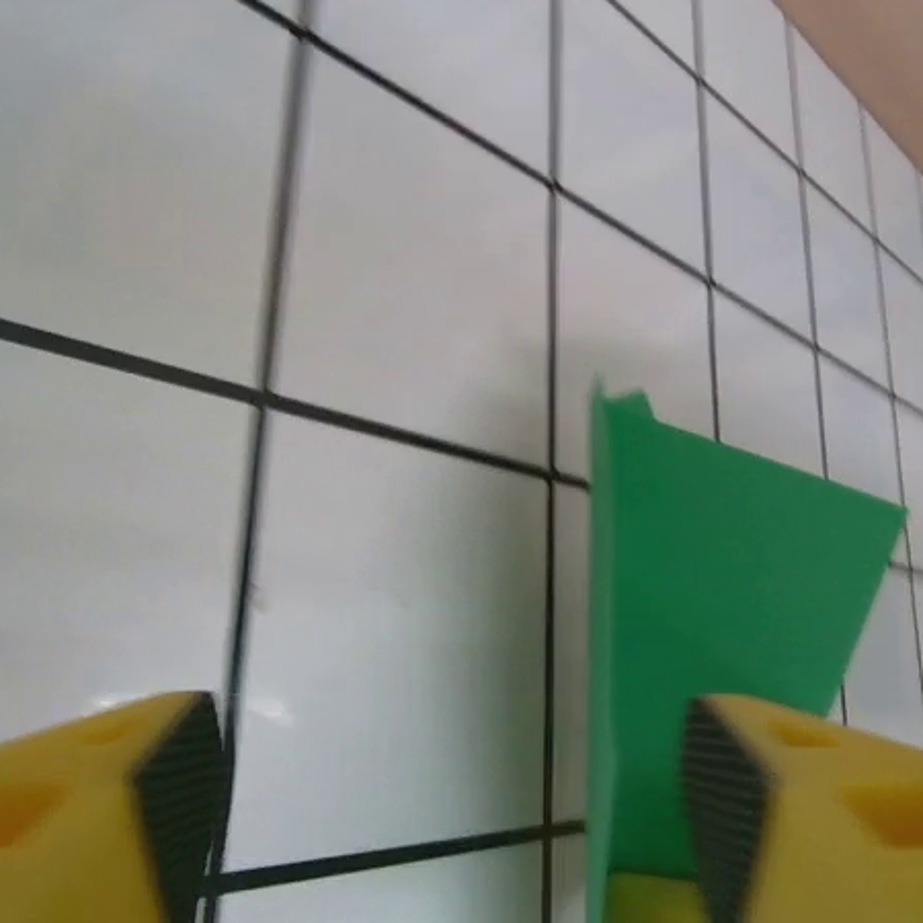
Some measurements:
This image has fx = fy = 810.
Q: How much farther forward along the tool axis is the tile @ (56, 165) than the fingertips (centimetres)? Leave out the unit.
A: 9.9
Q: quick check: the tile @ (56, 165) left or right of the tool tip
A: left
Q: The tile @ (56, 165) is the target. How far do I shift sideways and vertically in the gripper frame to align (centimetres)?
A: left by 7.9, then up by 4.9
